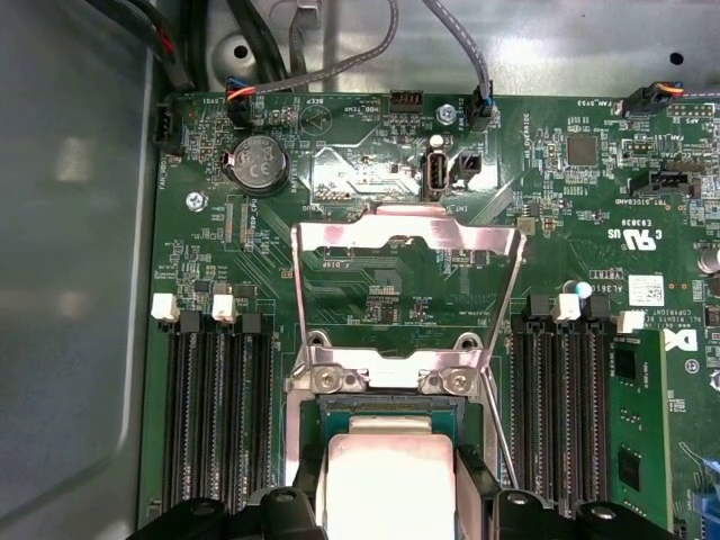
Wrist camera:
Question: The cpu cover at column 403, row 228 is how far from the camera, in meters? Reply in plain English.
Answer: Relative to the camera, the cpu cover at column 403, row 228 sits at a depth of 0.117 m.

Question: quick q: the surface at column 377, row 123 farther from cam than the surface at column 26, row 413?
Answer: yes

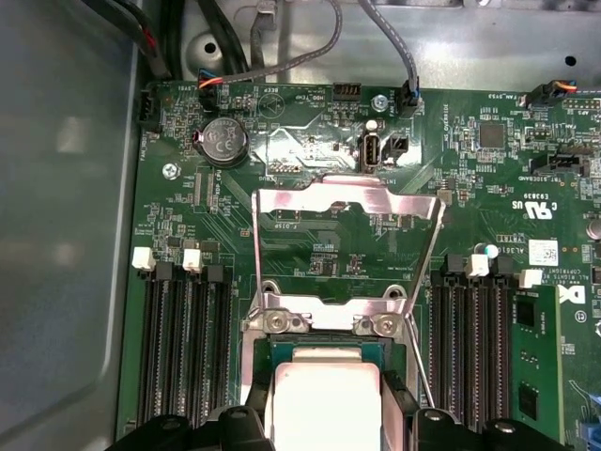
Question: The cpu cover at column 347, row 199 is how far from the camera, in meters? Reply in plain English.
Answer: Relative to the camera, the cpu cover at column 347, row 199 sits at a depth of 0.118 m.

Question: quick q: the surface at column 405, row 53 farther from cam than the surface at column 376, row 167?
Answer: no

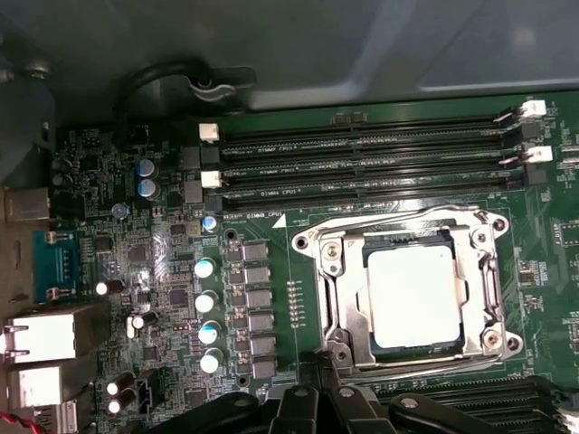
Question: The cpu cover at column 341, row 293 is how far from the camera, in meters? Reply in plain English.
Answer: Relative to the camera, the cpu cover at column 341, row 293 sits at a depth of 0.159 m.

